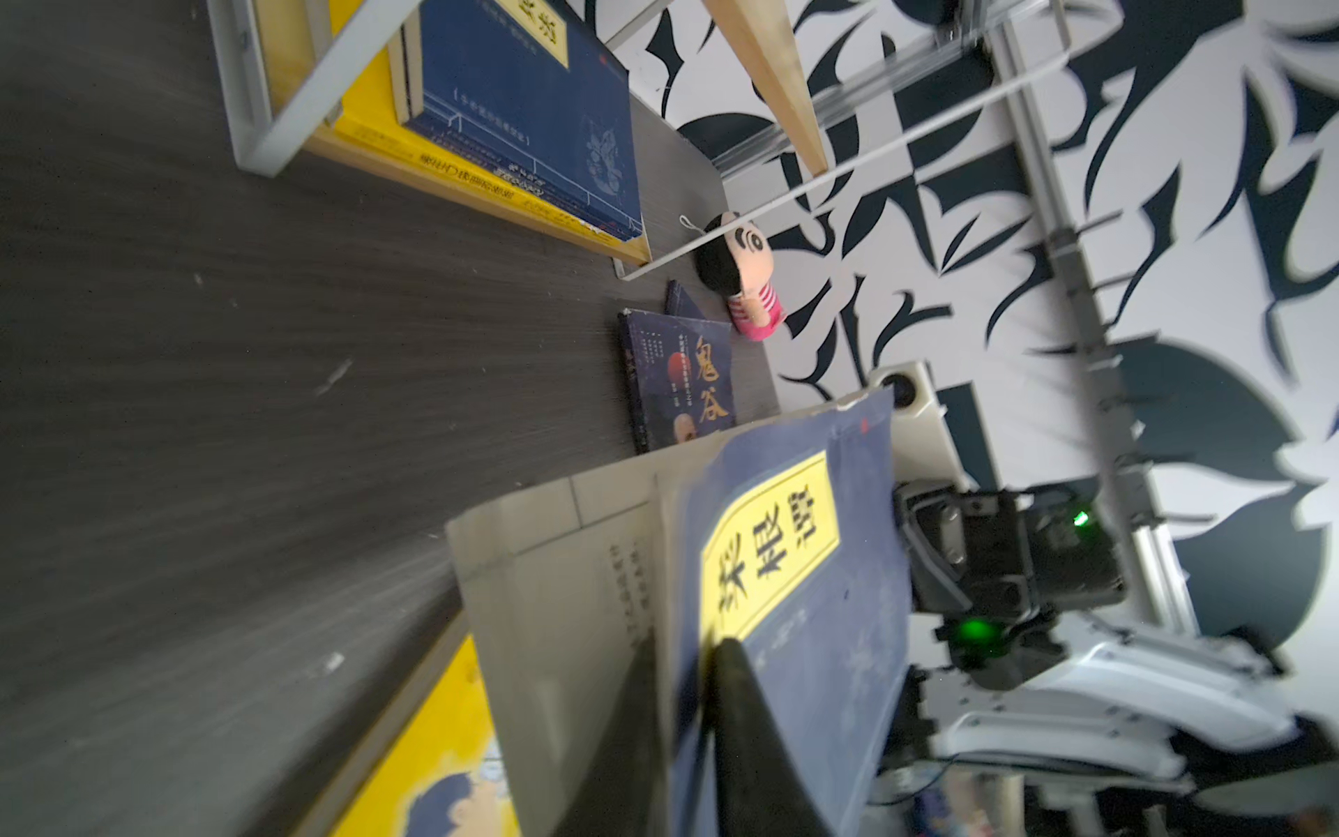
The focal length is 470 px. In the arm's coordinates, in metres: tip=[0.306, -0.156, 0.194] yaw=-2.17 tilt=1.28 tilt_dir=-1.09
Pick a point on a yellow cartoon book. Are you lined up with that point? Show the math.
Yellow cartoon book: pixel (420, 782)
Spot straight below the gripper: (280, 691)
Offset right in the picture: about 0.056 m
Offset up in the picture: about -0.031 m
Picture right, in the arm's axes = (cos(yaw), sin(yaw)) = (cos(-2.17), sin(-2.17)) = (-0.564, -0.826)
Picture up, in the arm's axes = (-sin(yaw), cos(yaw)) = (0.826, -0.564)
Move = offset right * picture right + offset up * picture up = 0.056 * (-0.564, -0.826) + (-0.031) * (0.826, -0.564) = (-0.057, -0.029) m
Target = tip + move = (0.306, -0.156) + (-0.057, -0.029) = (0.249, -0.185) m
Length of the move = sqrt((-0.057)^2 + (-0.029)^2) = 0.064 m
Lined up (within 0.02 m)? 0.064 >= 0.02, so no
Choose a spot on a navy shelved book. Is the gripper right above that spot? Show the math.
Navy shelved book: pixel (509, 85)
Spot straight below the gripper: (280, 691)
Offset right in the picture: about -0.024 m, ignoring height (the point only appears right of the landing spot because of the viewpoint)
Offset up in the picture: about 0.275 m
Picture right, in the arm's axes = (cos(yaw), sin(yaw)) = (cos(-2.17), sin(-2.17)) = (-0.564, -0.826)
Picture up, in the arm's axes = (-sin(yaw), cos(yaw)) = (0.826, -0.564)
Move = offset right * picture right + offset up * picture up = -0.024 * (-0.564, -0.826) + 0.275 * (0.826, -0.564) = (0.241, -0.135) m
Target = tip + move = (0.306, -0.156) + (0.241, -0.135) = (0.547, -0.291) m
Length of the move = sqrt(0.241^2 + (-0.135)^2) = 0.276 m
Lined up (within 0.02 m)? 0.276 >= 0.02, so no
